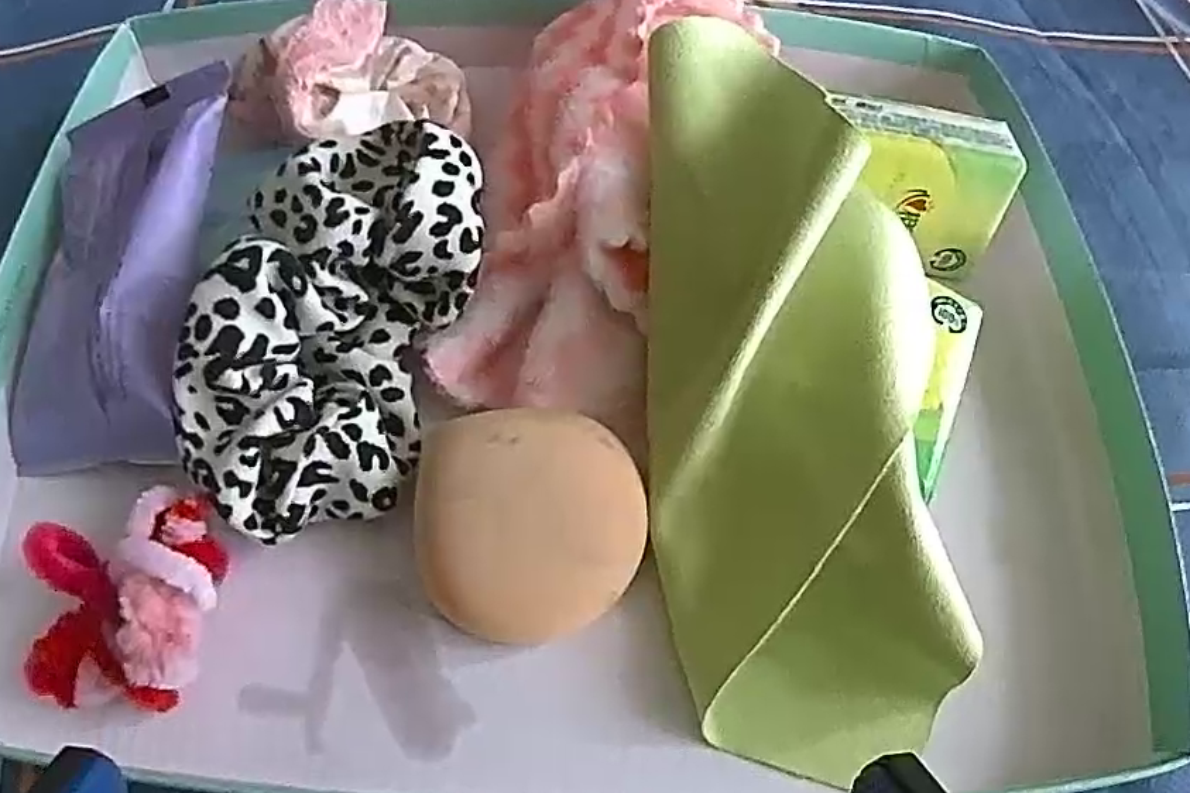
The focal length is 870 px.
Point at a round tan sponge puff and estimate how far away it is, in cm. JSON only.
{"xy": [527, 528], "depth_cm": 17.2}
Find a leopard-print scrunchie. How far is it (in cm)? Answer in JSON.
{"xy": [323, 325], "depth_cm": 17.9}
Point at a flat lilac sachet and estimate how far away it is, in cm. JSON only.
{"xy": [113, 312], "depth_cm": 17.9}
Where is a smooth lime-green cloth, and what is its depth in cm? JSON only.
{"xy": [789, 411], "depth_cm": 16.4}
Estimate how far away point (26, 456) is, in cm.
19.9
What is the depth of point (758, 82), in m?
0.18
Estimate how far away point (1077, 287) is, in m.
0.19
